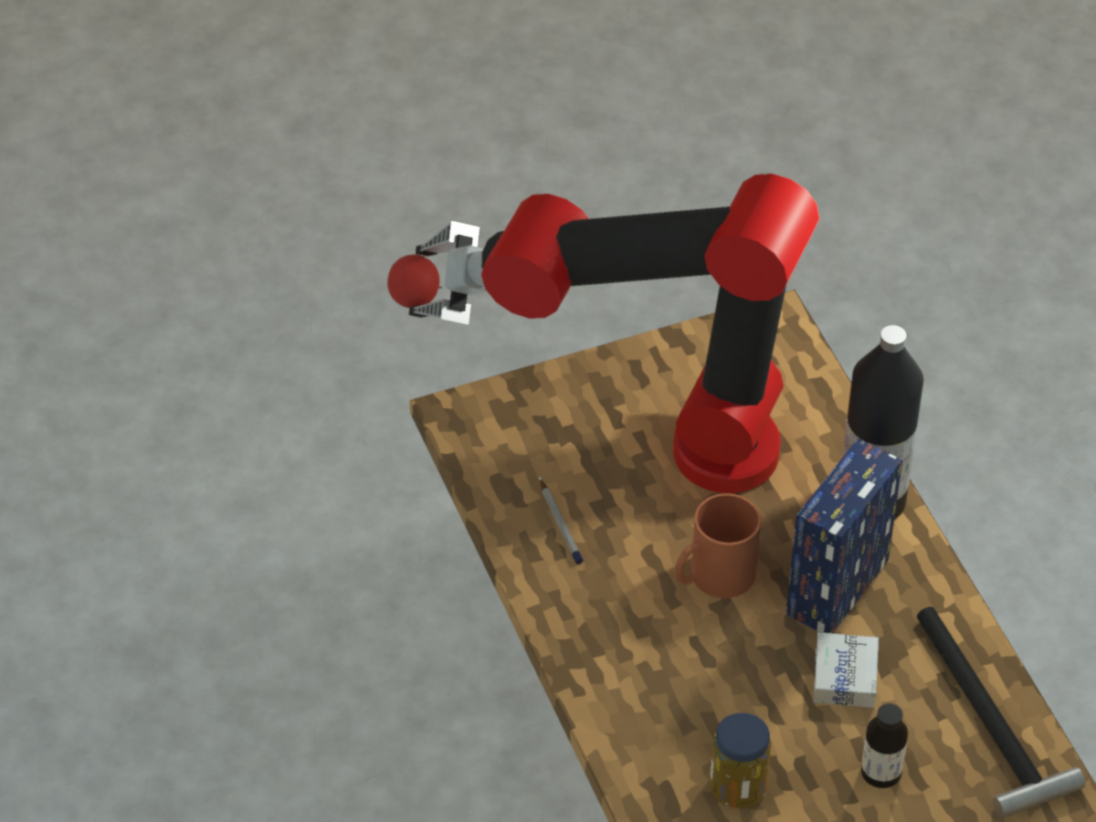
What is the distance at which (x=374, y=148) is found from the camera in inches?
229.76

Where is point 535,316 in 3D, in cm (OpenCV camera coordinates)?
(-1.5, -11.5, 393.2)

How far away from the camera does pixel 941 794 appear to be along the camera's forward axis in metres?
3.842

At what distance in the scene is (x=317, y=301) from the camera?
5.585m

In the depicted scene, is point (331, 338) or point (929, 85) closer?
point (331, 338)

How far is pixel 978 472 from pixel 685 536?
1.357 meters

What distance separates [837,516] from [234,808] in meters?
1.398

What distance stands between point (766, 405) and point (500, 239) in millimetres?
426

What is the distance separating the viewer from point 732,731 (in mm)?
3766

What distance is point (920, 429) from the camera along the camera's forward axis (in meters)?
5.404

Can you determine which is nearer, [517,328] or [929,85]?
[517,328]

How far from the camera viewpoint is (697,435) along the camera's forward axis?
4.093 metres

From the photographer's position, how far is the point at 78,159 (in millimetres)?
5811

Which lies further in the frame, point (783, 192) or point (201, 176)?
point (201, 176)

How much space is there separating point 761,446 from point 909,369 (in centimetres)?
29.1

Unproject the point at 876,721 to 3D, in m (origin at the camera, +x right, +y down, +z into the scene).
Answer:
(0.385, 0.365, 3.787)

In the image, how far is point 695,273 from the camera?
152.69 inches
